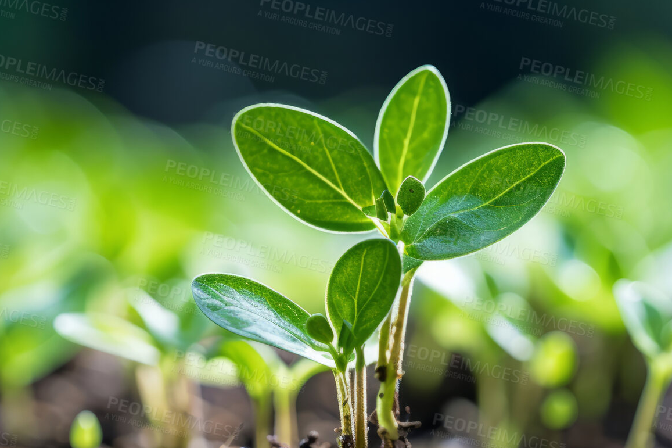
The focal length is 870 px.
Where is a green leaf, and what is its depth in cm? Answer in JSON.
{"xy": [483, 201], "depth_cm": 12.8}
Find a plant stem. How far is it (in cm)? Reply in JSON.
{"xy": [394, 362], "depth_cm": 13.6}
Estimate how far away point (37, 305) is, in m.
0.180
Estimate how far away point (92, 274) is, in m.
0.189
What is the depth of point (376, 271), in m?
0.123
